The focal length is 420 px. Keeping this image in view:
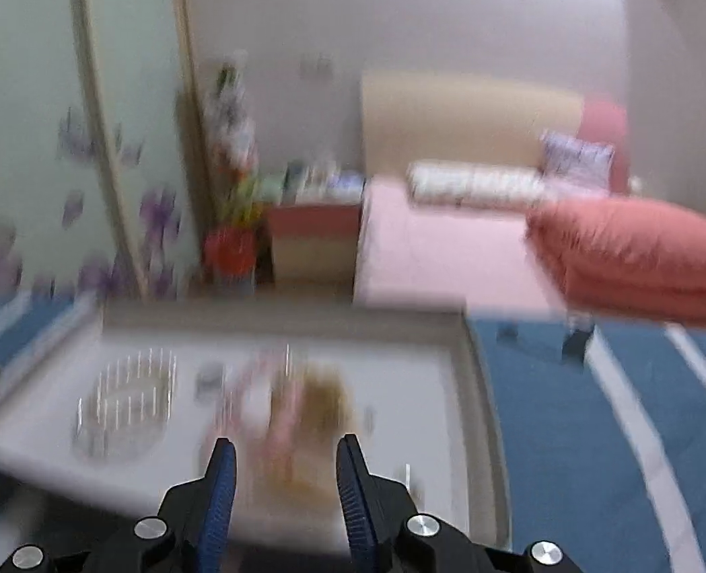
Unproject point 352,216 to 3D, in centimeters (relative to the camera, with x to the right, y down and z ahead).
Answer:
(0.2, -32.4, 190.1)

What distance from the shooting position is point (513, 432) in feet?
0.792

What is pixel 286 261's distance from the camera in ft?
6.698

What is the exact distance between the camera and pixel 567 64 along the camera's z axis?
179.0cm

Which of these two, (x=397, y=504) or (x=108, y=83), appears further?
(x=108, y=83)

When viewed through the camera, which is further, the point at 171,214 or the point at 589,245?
the point at 171,214

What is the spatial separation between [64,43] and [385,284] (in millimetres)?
1380

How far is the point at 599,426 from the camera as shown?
24.0 cm

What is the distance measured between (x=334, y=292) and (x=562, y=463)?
180.7 cm

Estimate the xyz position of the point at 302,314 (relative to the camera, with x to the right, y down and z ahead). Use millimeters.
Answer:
(-40, 22, 331)

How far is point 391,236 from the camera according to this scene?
143.7 cm

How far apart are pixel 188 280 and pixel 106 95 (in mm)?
1063

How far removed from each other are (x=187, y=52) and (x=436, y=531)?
239.8cm

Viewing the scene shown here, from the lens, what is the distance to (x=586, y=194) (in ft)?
5.670

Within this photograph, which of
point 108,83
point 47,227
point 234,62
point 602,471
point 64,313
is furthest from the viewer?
point 234,62

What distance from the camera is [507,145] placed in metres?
1.956

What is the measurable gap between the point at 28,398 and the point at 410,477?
282mm

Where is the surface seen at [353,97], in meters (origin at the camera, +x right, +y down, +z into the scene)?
(0.033, -0.979, 2.000)

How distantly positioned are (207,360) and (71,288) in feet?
3.916

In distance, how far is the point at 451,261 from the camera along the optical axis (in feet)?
4.132

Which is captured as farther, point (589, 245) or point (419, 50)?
point (419, 50)

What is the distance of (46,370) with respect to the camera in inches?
10.25

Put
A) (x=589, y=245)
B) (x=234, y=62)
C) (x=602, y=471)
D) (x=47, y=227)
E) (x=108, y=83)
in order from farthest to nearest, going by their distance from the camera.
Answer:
1. (x=234, y=62)
2. (x=108, y=83)
3. (x=47, y=227)
4. (x=589, y=245)
5. (x=602, y=471)
